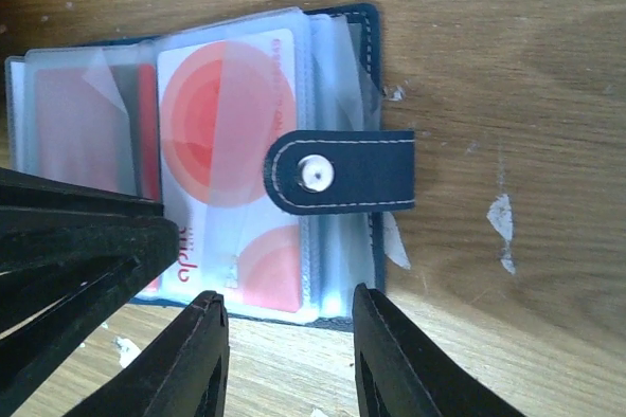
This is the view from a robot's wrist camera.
In the wrist camera view, aligning the jaws with the open navy-blue folding card holder at column 372, row 173 takes a move of 2.2 cm to the right and 2.3 cm up.
The z-distance from the camera to the open navy-blue folding card holder at column 372, row 173 is 11.0 cm.
